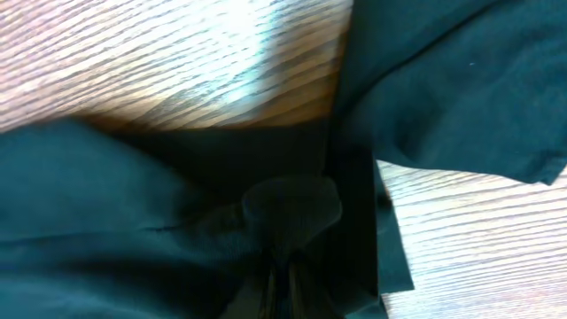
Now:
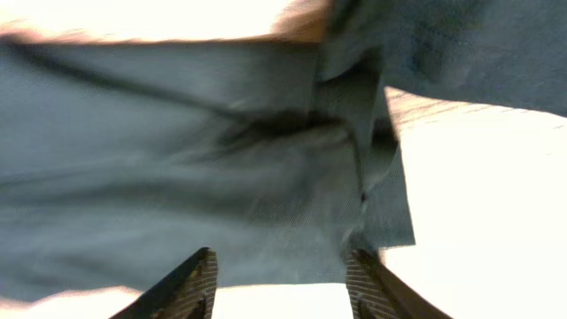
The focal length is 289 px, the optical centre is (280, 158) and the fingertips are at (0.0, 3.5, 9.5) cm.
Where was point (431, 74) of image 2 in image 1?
[412, 156]
